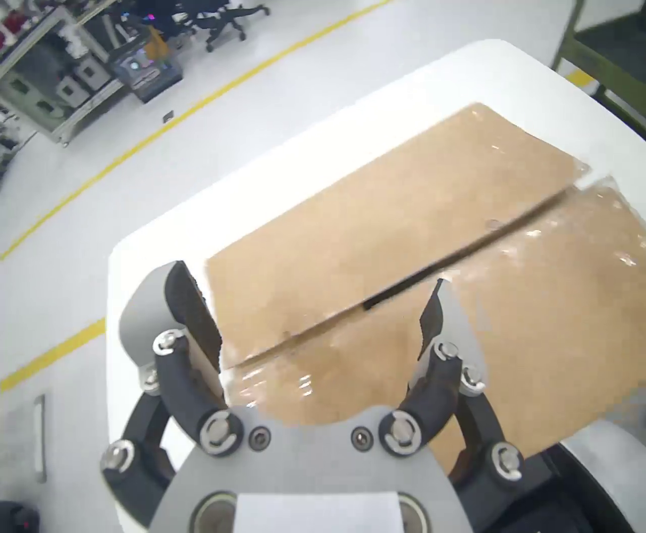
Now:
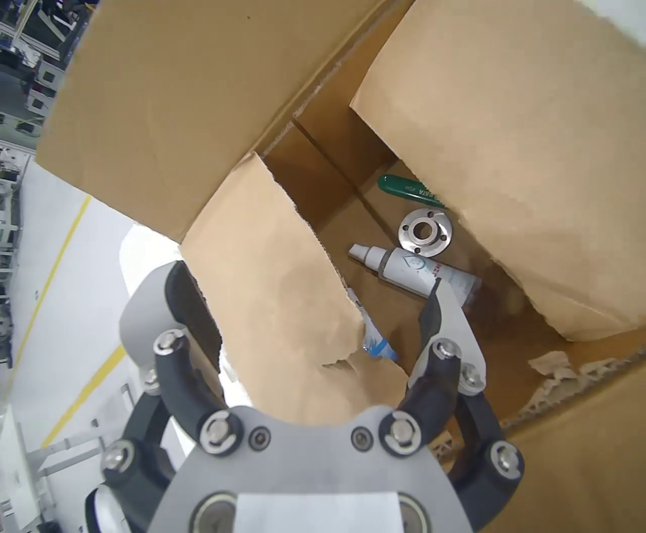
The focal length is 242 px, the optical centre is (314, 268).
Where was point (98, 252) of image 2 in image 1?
[68, 244]
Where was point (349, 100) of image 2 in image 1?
hidden
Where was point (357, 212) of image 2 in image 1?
hidden
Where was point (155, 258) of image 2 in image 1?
[153, 265]
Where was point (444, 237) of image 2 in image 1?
hidden
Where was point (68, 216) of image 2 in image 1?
[52, 200]
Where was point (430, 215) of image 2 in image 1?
hidden
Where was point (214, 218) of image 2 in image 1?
[267, 243]
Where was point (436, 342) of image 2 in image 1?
on the gripper
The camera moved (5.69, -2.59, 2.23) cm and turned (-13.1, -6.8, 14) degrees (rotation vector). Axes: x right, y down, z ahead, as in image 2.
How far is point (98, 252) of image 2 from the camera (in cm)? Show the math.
Match in image 1: (68, 244)
Lens distortion: too large to triangulate
Depth ≈ 184.0 cm
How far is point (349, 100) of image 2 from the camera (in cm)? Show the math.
Match in image 1: hidden, so can't triangulate
Depth ≈ 20.0 cm
